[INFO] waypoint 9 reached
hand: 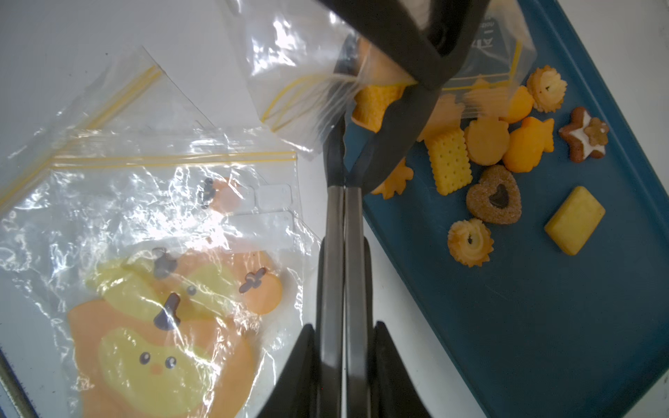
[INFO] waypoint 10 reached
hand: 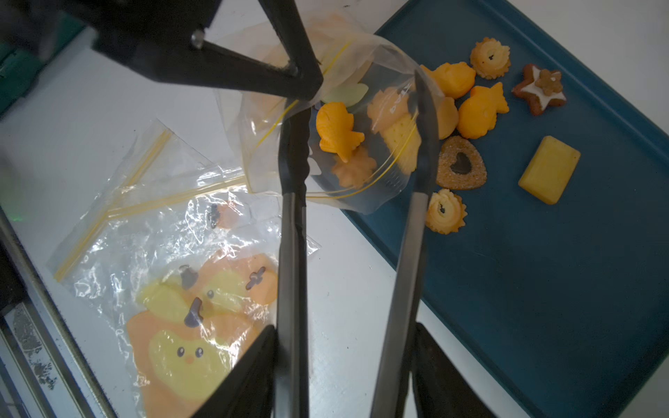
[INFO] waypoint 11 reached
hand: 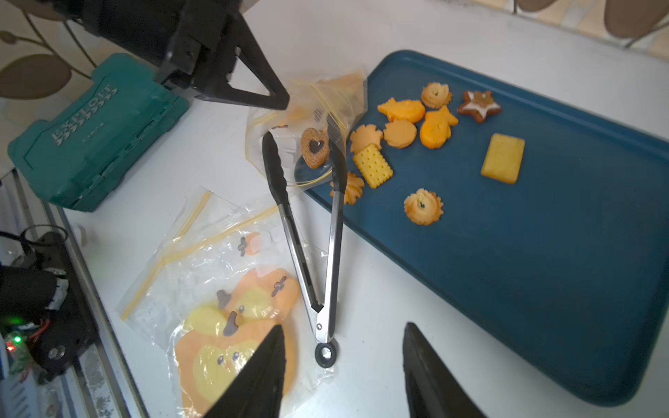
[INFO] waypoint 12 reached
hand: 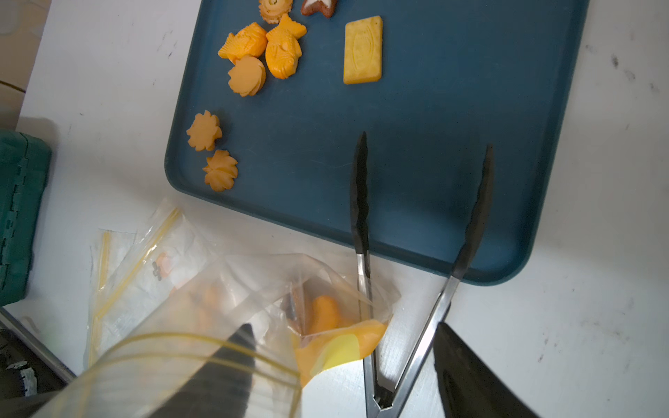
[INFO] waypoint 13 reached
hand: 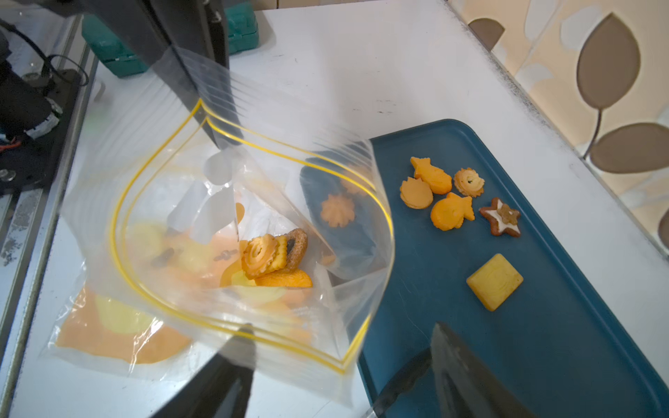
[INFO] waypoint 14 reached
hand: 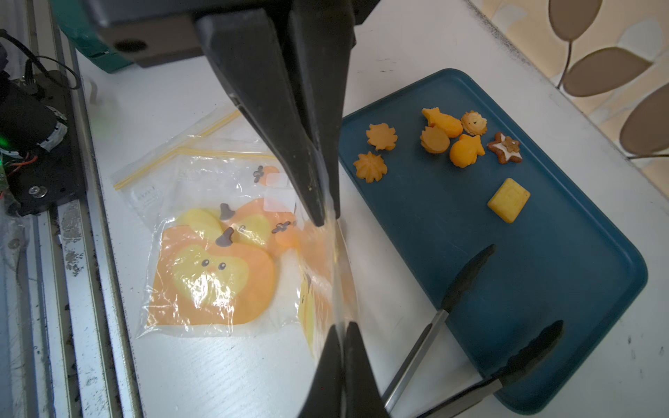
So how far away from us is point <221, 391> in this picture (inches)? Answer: Approximately 8.9 inches.
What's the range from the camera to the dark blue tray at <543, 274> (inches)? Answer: Approximately 11.4 inches.
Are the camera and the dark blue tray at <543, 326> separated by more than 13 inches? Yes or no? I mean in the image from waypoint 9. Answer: No.
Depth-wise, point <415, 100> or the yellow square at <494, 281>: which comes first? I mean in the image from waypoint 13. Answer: The yellow square at <494, 281>.
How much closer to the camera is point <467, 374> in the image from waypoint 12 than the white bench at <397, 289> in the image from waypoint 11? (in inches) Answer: 7.3 inches.
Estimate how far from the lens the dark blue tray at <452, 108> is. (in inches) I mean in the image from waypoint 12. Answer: Approximately 7.9 inches.
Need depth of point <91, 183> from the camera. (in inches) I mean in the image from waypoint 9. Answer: Approximately 7.1 inches.
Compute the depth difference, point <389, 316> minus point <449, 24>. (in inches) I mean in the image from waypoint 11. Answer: Approximately -6.1 inches.
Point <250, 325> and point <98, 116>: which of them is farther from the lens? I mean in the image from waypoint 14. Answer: Point <98, 116>.
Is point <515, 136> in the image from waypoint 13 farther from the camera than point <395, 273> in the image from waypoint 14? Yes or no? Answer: Yes.
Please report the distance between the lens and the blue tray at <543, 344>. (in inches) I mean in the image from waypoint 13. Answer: Approximately 9.4 inches.
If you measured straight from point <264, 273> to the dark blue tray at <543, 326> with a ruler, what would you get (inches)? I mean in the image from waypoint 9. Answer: Approximately 10.5 inches.
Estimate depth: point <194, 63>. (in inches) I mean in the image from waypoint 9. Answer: Approximately 7.7 inches.
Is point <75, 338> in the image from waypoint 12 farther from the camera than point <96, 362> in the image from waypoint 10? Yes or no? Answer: Yes.
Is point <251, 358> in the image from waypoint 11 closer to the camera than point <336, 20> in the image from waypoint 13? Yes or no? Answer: Yes.
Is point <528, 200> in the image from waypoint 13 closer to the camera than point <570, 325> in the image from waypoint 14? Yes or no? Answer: No.
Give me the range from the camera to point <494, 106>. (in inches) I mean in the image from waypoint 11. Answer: Approximately 12.0 inches.
